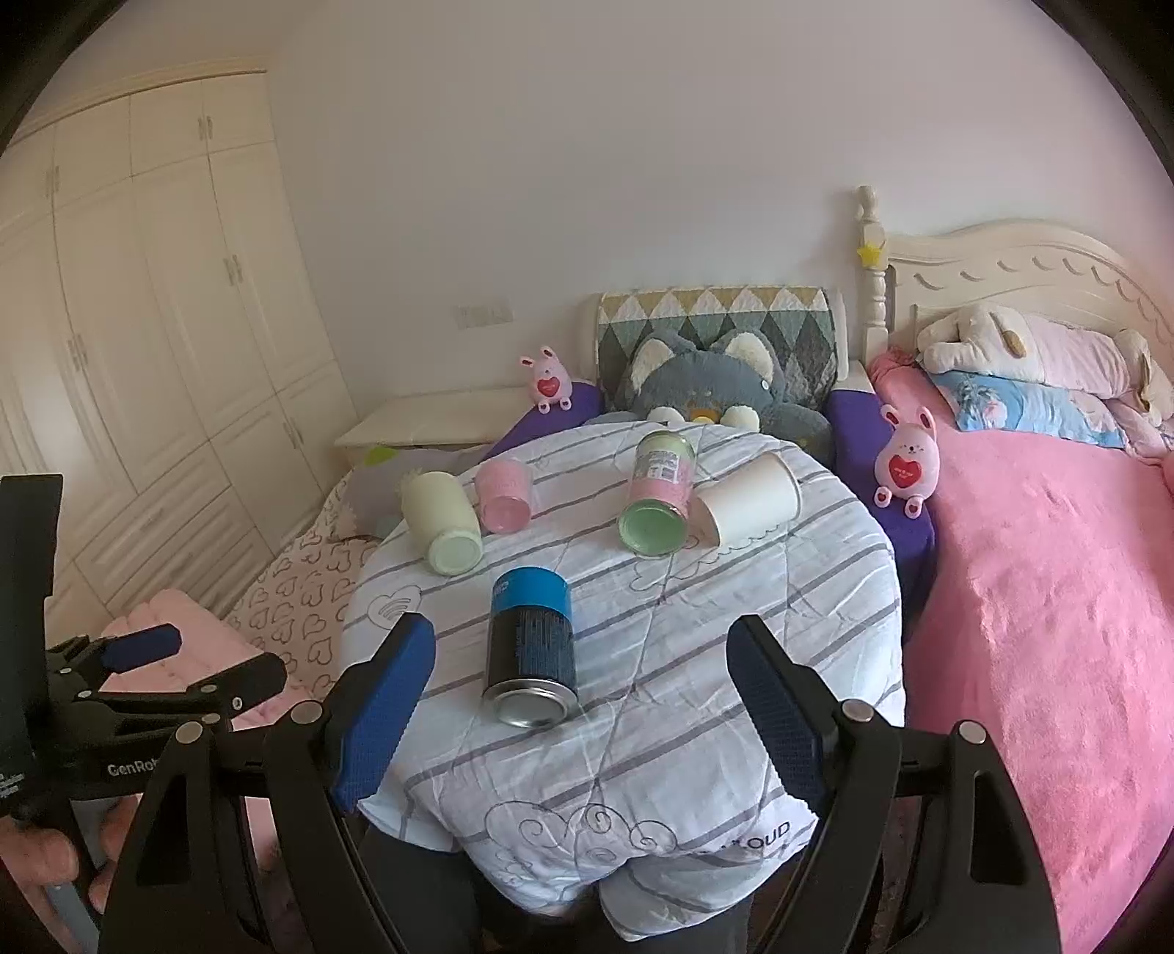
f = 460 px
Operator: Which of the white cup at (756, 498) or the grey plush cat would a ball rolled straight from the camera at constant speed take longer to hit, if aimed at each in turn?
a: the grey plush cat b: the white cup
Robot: a
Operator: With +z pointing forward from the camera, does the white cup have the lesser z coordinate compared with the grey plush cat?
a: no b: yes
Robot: b
